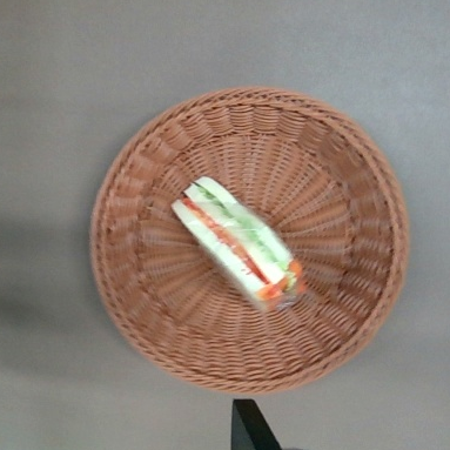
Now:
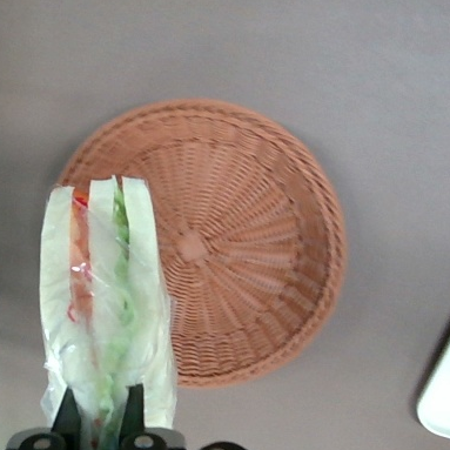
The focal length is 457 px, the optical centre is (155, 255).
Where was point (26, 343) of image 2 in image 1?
[68, 375]
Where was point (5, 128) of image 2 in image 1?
[34, 147]
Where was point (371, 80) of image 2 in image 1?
[404, 54]
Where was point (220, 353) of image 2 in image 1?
[283, 353]
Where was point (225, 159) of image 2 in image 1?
[267, 149]
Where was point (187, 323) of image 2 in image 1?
[244, 327]
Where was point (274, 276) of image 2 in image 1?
[330, 264]
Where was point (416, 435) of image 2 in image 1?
out of view
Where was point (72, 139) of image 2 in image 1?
[105, 149]
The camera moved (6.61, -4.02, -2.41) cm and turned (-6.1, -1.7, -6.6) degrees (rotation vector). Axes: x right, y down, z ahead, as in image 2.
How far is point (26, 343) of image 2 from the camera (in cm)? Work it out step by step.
Match in image 1: (68, 375)
Lens distortion: small
Without the rotation = (68, 375) rotated by (6.1, 1.7, 6.6) degrees = (74, 314)
Shift in x = 74 - 26 = 48 px
Pixels from centre = 74 - 155 = -81 px
Depth = (focal length * move right - pixels from centre * move ahead) / shift = (457 * 6.61 - (-81) * (-2.41)) / 48 = (3020.77 - 195.21) / 48 = 2825.56 / 48 = 58.9 cm
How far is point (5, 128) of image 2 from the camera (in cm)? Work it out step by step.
Match in image 1: (34, 147)
Lens distortion: small
Without the rotation = (34, 147) rotated by (6.1, 1.7, 6.6) degrees = (61, 82)
Shift in x = 61 - 5 = 56 px
Pixels from centre = 61 - 155 = -94 px
Depth = (focal length * move right - pixels from centre * move ahead) / shift = (457 * 6.61 - (-94) * (-2.41)) / 56 = (3020.77 - 226.54) / 56 = 2794.23 / 56 = 49.9 cm
